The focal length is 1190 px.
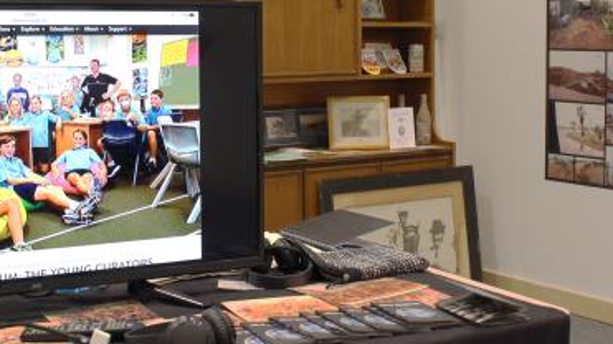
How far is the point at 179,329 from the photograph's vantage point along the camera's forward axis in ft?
6.34

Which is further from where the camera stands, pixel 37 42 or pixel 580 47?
pixel 580 47

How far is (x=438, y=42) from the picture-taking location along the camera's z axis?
616 cm

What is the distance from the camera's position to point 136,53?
221 centimetres

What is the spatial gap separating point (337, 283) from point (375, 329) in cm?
34

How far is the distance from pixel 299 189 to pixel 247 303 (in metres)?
2.97

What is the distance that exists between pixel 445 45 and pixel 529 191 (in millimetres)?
904

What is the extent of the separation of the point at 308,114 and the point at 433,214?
2.50 feet

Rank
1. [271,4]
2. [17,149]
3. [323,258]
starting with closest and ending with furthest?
[17,149] < [323,258] < [271,4]

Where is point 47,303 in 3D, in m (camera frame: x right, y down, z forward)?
(-0.50, 0.25, 2.27)

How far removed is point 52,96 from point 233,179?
41 cm

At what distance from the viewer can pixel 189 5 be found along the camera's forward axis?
2260 millimetres

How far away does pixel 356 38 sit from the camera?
5564 mm

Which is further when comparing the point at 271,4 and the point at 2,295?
the point at 271,4

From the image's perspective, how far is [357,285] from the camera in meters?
2.44

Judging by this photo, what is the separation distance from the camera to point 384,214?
5.48 metres

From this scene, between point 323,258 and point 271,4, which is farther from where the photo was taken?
point 271,4

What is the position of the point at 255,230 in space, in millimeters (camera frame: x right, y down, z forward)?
(-102, 116, 2365)

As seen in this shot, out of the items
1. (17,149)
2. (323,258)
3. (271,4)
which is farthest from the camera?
(271,4)

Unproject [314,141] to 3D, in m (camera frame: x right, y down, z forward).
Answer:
(0.04, -0.15, 5.71)

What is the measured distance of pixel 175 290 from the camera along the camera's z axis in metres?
2.40

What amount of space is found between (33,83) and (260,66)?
1.50 feet

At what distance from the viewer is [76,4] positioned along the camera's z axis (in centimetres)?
214
